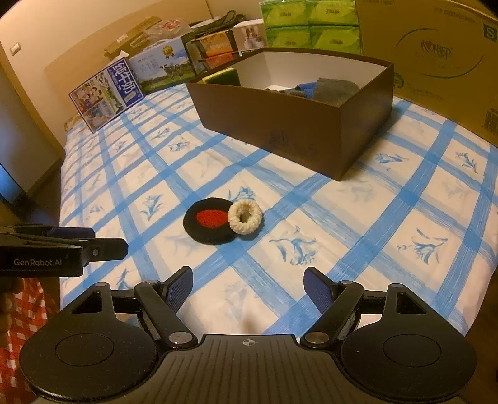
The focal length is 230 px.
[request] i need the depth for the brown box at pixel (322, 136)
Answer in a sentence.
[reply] The distance from the camera to the brown box at pixel (322, 136) is 27.3 cm.
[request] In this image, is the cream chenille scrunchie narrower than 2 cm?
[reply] no
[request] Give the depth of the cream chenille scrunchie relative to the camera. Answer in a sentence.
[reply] From the lens, the cream chenille scrunchie is about 29.4 cm away.
